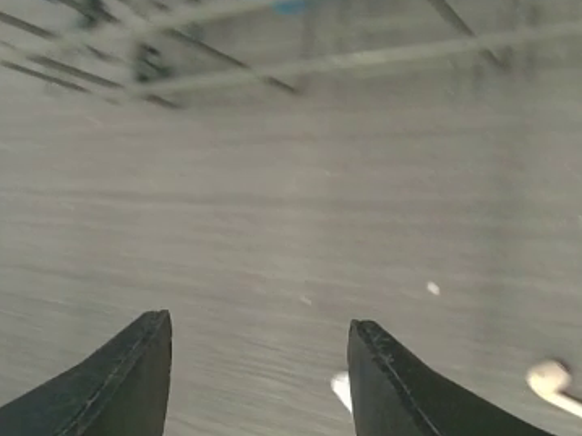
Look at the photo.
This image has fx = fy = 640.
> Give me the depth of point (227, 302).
Around 41.6 cm
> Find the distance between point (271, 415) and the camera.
Around 38.9 cm
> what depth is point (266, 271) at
Around 40.1 cm
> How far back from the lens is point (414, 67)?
Around 36.3 cm
